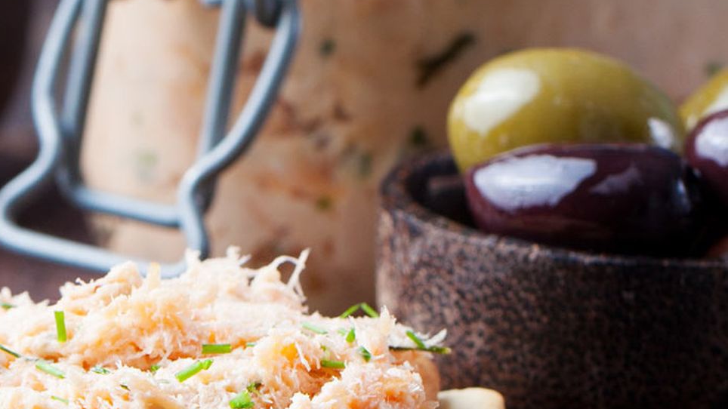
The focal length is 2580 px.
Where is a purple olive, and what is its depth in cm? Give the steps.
Position in the image: (591, 198)
Edge pixels: (467, 189), (704, 207)
Apparent size = √((704 - 467)² + (207 - 189)²) = 238 px
Actual size ≈ 2.7 cm
Depth = focal length · actual size / apparent size = 2580 · 2.7 / 238 = 29.3 cm
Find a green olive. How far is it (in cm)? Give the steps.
Position in the image: (557, 106)
Edge pixels: (451, 108), (668, 101)
Apparent size = √((668 - 451)² + (108 - 101)²) = 217 px
Actual size ≈ 2.6 cm
Depth = focal length · actual size / apparent size = 2580 · 2.6 / 217 = 30.9 cm
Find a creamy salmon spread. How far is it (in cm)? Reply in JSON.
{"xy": [154, 382], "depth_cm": 26.6}
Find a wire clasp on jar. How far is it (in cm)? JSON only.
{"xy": [84, 35], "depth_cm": 35.0}
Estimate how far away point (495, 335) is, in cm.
30.1
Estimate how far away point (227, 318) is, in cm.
28.1
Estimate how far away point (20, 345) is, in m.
0.277
